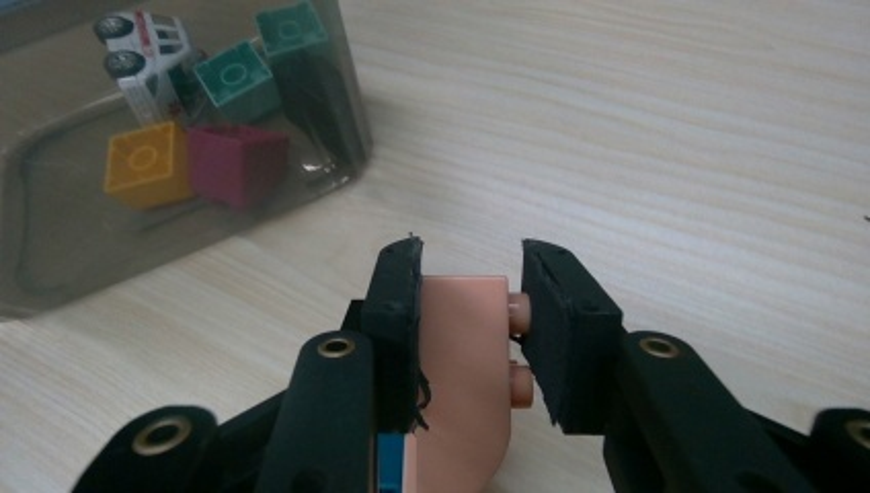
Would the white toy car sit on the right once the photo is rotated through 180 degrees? Yes.
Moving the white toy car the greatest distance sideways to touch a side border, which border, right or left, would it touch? Right.
